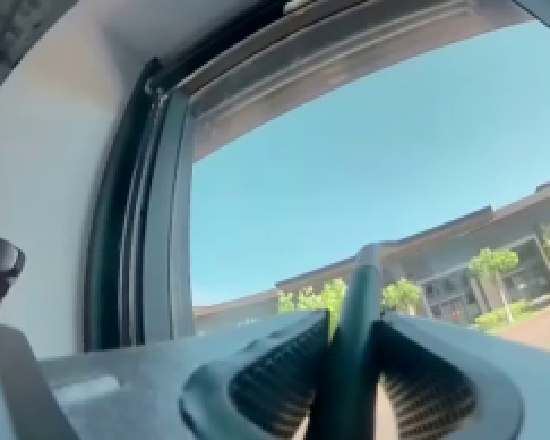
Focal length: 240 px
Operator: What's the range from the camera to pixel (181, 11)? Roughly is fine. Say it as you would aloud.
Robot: Nineteen inches.
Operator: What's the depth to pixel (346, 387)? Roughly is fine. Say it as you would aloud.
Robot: Three inches.
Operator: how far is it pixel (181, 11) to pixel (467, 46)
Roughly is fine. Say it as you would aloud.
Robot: Twenty-five inches.
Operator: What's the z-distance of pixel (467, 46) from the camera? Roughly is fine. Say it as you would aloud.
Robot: Ten inches.
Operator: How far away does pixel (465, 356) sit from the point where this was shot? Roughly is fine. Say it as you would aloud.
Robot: Two inches.
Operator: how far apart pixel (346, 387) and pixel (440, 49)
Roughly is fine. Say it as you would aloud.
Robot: Nineteen inches.
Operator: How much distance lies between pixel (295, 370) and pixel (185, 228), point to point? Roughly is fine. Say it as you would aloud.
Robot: Eighteen inches.
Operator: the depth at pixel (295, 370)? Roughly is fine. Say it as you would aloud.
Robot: Three inches.
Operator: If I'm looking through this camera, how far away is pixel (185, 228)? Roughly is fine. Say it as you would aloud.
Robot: Twenty inches.
